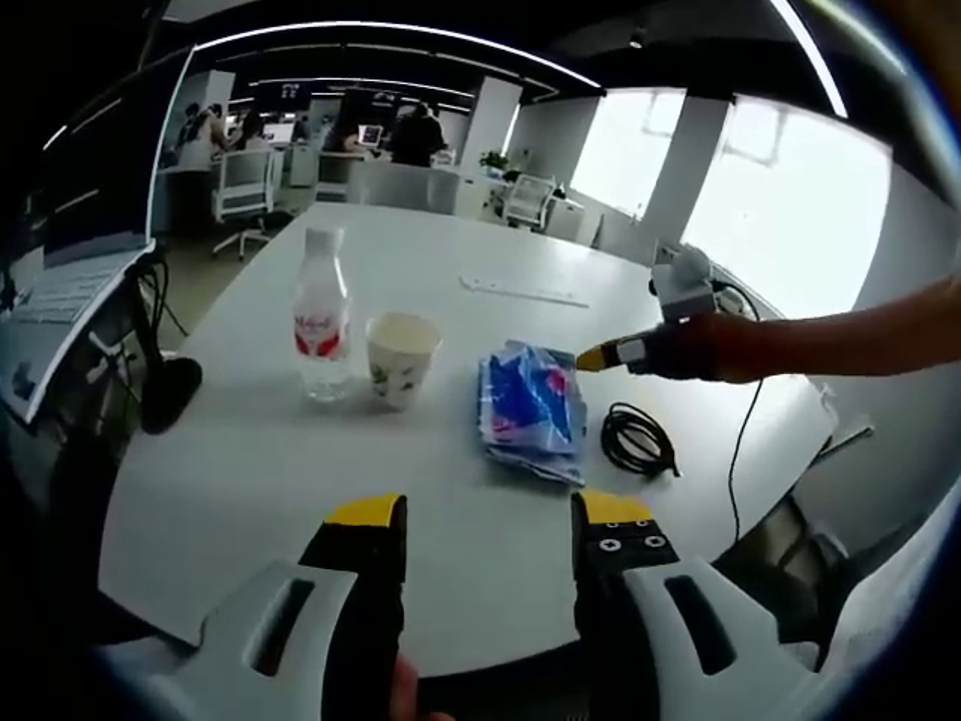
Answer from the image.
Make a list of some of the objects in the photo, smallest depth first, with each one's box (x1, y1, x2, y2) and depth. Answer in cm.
1. clear plastic bottle: [293, 228, 350, 403]; 22.8 cm
2. blue plastic packet: [479, 341, 586, 485]; 30.6 cm
3. paper cup: [368, 312, 440, 410]; 31.1 cm
4. coiled black cable: [601, 403, 680, 478]; 36.4 cm
5. white power strip: [459, 275, 590, 308]; 61.1 cm
6. white office chair: [347, 162, 459, 215]; 97.3 cm
7. white office chair: [315, 152, 366, 201]; 184.2 cm
8. computer monitor: [264, 123, 294, 144]; 201.2 cm
9. computer monitor: [357, 125, 383, 147]; 254.0 cm
10. white office chair: [503, 174, 556, 230]; 315.0 cm
11. green potted plant: [479, 150, 511, 177]; 323.5 cm

